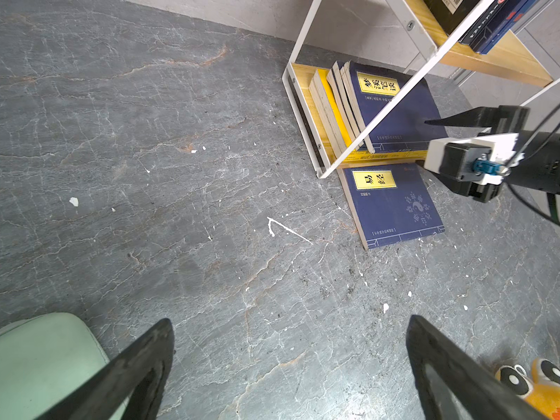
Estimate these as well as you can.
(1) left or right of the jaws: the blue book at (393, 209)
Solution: right
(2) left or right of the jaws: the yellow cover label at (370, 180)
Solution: right
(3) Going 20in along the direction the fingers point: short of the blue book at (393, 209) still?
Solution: nope
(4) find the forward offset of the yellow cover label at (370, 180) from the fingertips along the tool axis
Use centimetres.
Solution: 30.6cm
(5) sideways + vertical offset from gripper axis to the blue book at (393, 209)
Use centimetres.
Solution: 17.4cm to the right and 10.2cm down
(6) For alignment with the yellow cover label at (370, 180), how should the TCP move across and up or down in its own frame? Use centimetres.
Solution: 13.7cm to the right and 6.3cm down
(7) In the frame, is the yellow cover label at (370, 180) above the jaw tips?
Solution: yep
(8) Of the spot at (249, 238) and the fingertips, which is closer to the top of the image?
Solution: the spot at (249, 238)
